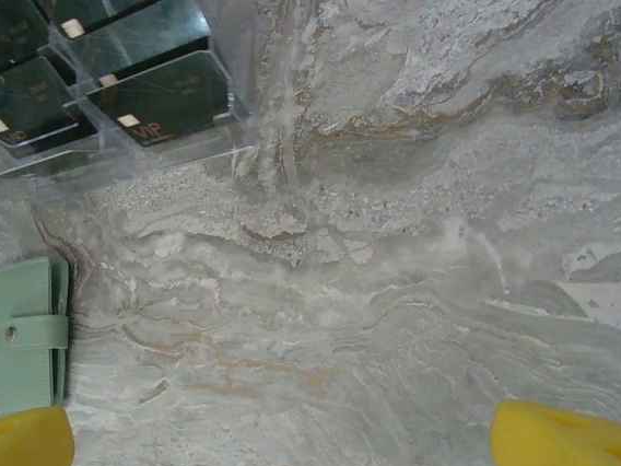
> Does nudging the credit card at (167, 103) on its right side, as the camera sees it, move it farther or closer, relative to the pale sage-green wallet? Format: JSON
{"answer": "closer"}
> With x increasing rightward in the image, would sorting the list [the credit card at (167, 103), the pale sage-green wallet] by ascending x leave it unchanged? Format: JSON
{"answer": "no"}
